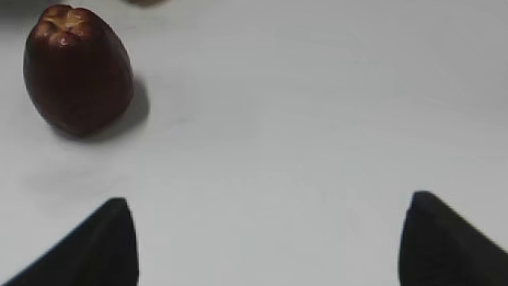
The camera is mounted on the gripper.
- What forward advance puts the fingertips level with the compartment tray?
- Not found
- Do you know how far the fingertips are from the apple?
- 255 millimetres
